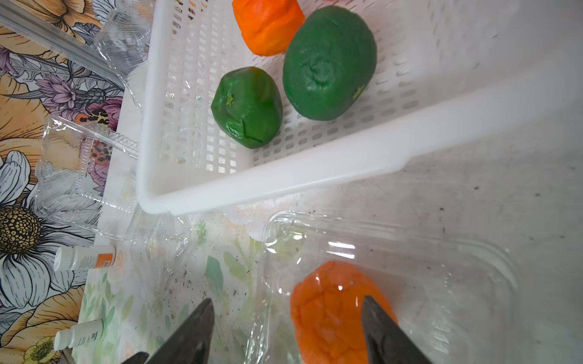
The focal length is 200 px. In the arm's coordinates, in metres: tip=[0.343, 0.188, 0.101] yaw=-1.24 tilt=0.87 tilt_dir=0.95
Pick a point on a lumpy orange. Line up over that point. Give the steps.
Lumpy orange: at (329, 296)
Going straight down, the gripper lands at: (333, 283)
Error right in the picture ≈ -0.003 m
Error up in the picture ≈ -0.008 m
Picture right, in the arm's axes = (cos(yaw), sin(yaw)) = (cos(-1.24), sin(-1.24)) = (0.325, -0.946)
Picture up, in the arm's axes = (-sin(yaw), cos(yaw)) = (0.946, 0.325)
Move = error right · picture right + error up · picture up = -0.003 · (0.325, -0.946) + (-0.008) · (0.946, 0.325) = (-0.009, 0.000) m
Target = tip + move = (0.343, 0.188) + (-0.009, 0.000) = (0.334, 0.188) m
Distance to move = √((-0.009)² + 0.000²) = 0.009 m
Lined up to begin with (within 0.02 m)? 0.009 < 0.02, so yes
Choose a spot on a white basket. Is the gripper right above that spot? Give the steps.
White basket: at (442, 58)
Going straight down, the gripper lands at: (333, 283)
Error right in the picture ≈ 0.080 m
Error up in the picture ≈ 0.152 m
Picture right, in the arm's axes = (cos(yaw), sin(yaw)) = (cos(-1.24), sin(-1.24)) = (0.325, -0.946)
Picture up, in the arm's axes = (-sin(yaw), cos(yaw)) = (0.946, 0.325)
Move = error right · picture right + error up · picture up = 0.080 · (0.325, -0.946) + 0.152 · (0.946, 0.325) = (0.170, -0.026) m
Target = tip + move = (0.343, 0.188) + (0.170, -0.026) = (0.513, 0.162) m
Distance to move = √(0.170² + (-0.026)²) = 0.172 m
Lined up (within 0.02 m)? 0.172 ≥ 0.02, so no
